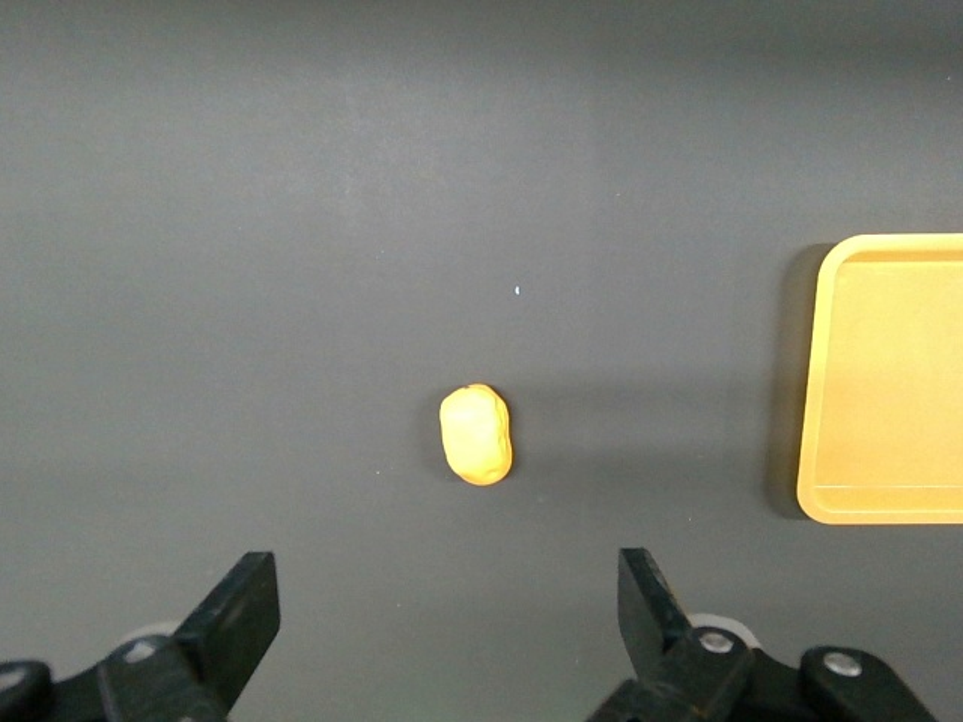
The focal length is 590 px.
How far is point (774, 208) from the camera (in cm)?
50.9
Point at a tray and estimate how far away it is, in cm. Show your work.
Position in the image: (880, 452)
Edge pixels: (880, 235), (880, 522)
Size in the image = 522 - 235 = 287 px
Real size ≈ 26.2 cm
Depth = focal length · real size / size in the image = 590 · 26.2 / 287 = 53.9 cm
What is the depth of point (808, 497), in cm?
53.6
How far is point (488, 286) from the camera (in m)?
0.526
